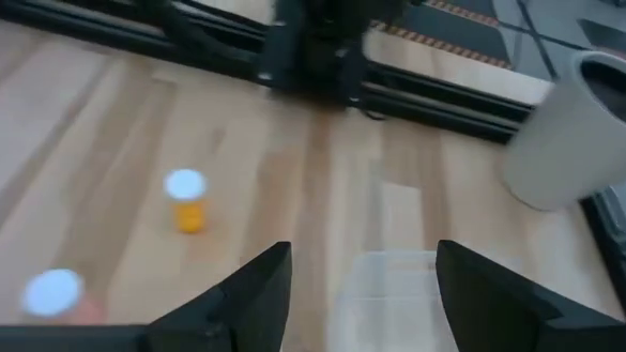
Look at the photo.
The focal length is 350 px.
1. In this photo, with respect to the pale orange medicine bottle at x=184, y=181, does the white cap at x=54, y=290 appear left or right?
left
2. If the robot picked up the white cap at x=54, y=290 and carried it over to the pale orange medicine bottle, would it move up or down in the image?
up
